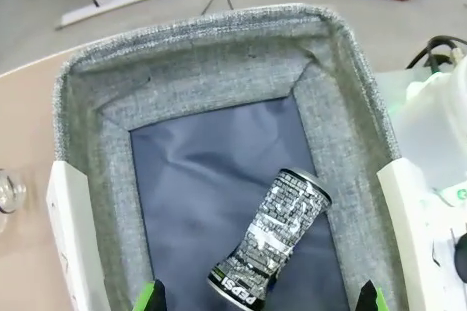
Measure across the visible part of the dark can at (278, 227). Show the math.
True size ≈ 10.7 cm
Endpoints: (230, 300), (311, 178)
Size in pixels = √((311 − 230)² + (300 − 178)²) = 146 px
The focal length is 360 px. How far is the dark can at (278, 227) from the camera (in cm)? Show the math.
Depth = focal length × true size / size in pixels = 360 × 10.7 / 146 = 26.4 cm
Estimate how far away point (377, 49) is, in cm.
123.4
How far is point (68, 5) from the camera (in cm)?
129.1
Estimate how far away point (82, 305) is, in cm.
20.3
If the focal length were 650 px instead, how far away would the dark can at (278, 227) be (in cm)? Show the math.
Depth = focal length × true size / size in pixels = 650 × 10.7 / 146 = 47.6 cm
